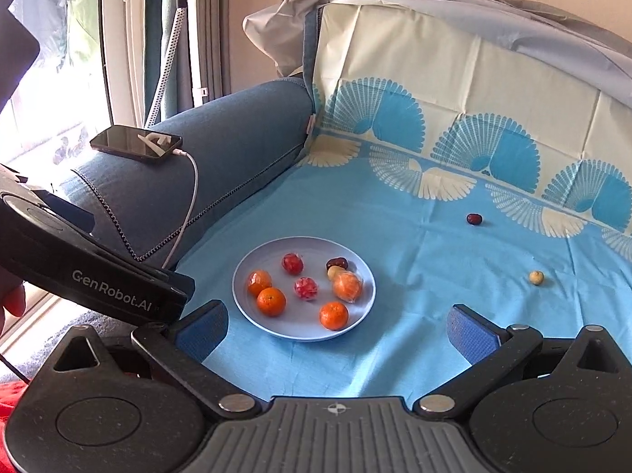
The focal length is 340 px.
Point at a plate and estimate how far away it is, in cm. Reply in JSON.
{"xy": [299, 323], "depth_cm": 42.5}
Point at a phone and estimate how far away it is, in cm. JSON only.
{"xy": [125, 141], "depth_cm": 45.4}
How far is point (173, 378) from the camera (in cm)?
6.4
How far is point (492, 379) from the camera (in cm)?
6.5
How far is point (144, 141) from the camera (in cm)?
46.3
